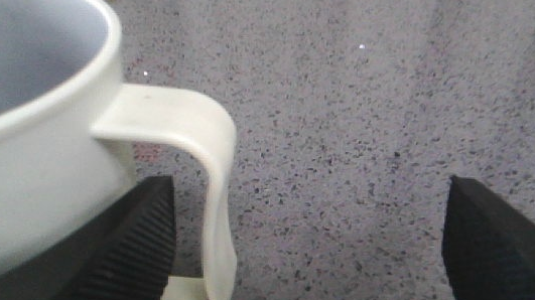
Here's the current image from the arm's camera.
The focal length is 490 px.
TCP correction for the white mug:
Left by 1.9 inches and up by 1.3 inches.
